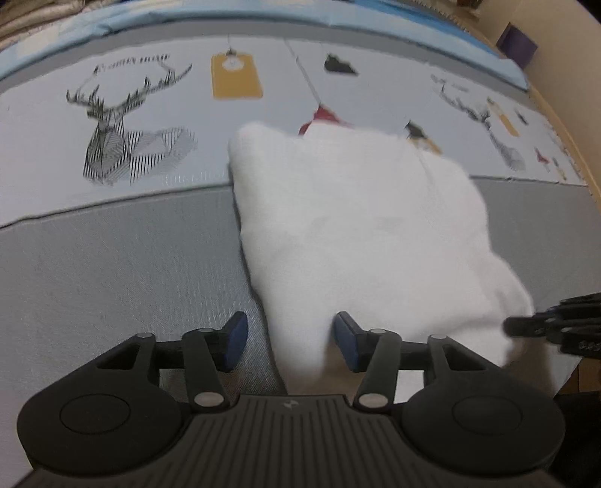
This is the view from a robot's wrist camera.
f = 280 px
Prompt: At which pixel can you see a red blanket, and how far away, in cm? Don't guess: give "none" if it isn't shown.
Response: none

Prompt: Not the pixel distance, the real one: how far is pixel (165, 175) from the folded white garment seen at (360, 225)? Reply in plain English. Don't guess: give "none" if it isn't shown.
Response: The segment joining pixel (165, 175) and the folded white garment seen at (360, 225) has a length of 17.3 cm.

Prompt: Point to any sheet. Don't guess: give "none" if it isn't shown.
Response: (112, 262)

Prompt: Estimate depth: pixel (416, 42). Reply in plain English.
Response: The distance from the camera to pixel (416, 42) is 50.4 cm.

